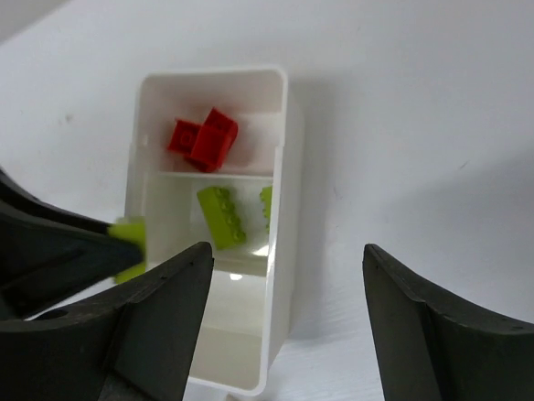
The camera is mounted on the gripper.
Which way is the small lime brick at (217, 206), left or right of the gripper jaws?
Left
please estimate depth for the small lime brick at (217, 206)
36.0 cm
